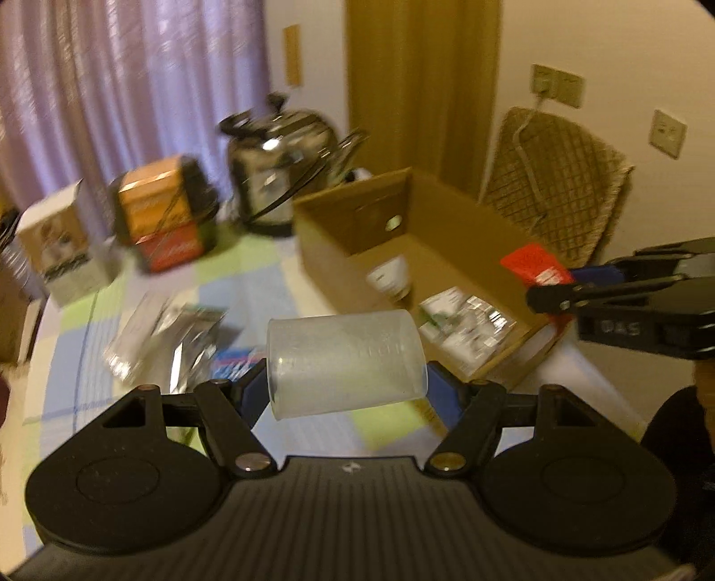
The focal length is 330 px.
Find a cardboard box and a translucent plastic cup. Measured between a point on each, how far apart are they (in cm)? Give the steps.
Cardboard box: pixel (351, 229), depth ≈ 51.1 cm
Translucent plastic cup: pixel (341, 362), depth ≈ 13.9 cm
Offset across the image ≈ 12.0 cm
Depth offset = 51.1 − 13.9 = 37.2 cm
Total distance = √(offset across the image² + depth offset²) = √(12.0² + 37.2²) = 39.1 cm
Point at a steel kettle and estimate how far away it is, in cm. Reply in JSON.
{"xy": [281, 154], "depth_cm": 51.1}
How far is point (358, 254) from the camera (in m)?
0.545
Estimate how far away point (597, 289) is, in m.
0.137
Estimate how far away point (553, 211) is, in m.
0.736
